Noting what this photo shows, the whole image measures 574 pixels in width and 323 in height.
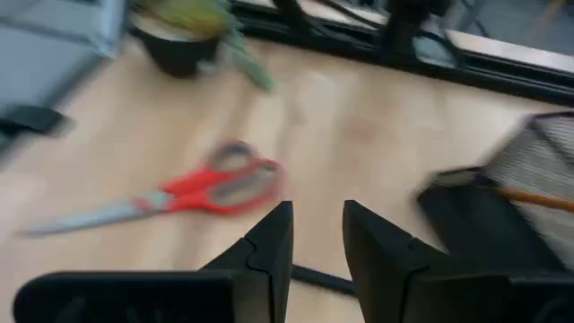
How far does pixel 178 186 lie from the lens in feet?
0.759

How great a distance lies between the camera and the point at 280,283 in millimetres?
70

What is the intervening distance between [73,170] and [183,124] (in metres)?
0.099

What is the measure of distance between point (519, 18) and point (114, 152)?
3.632m

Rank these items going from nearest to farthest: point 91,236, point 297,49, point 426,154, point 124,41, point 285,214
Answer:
point 285,214 < point 91,236 < point 426,154 < point 124,41 < point 297,49

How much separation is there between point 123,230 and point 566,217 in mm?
325

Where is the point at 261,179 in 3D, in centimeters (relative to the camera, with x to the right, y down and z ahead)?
(-2.3, 1.4, 24.8)

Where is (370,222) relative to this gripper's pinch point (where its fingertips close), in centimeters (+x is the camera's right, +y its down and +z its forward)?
(1.3, -0.1, -2.5)

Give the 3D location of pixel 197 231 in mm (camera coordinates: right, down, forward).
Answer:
(-69, 52, 220)

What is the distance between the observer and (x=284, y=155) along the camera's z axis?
0.915 feet

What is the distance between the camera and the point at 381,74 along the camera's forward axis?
1.290ft

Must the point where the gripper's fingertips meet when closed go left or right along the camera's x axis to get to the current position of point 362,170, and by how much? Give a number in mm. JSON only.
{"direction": "right", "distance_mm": 62}

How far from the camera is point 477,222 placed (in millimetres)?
234

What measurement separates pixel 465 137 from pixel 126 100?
14.81 inches

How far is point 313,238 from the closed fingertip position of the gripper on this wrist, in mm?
127

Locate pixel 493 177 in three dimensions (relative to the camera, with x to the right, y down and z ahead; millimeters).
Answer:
(177, 12, 247)

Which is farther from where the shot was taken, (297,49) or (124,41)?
(297,49)

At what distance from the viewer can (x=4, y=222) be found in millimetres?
205

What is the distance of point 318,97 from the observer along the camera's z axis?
343 mm

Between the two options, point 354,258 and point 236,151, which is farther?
point 236,151

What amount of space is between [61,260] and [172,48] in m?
0.209

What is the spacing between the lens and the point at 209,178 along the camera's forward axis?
0.238m

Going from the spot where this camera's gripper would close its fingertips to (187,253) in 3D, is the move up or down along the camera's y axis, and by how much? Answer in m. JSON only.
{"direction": "down", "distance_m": 0.047}

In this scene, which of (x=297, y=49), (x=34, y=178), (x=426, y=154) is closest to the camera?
(x=34, y=178)

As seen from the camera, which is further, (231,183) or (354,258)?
(231,183)

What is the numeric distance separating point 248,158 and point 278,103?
92 millimetres

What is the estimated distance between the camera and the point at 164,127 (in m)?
0.280
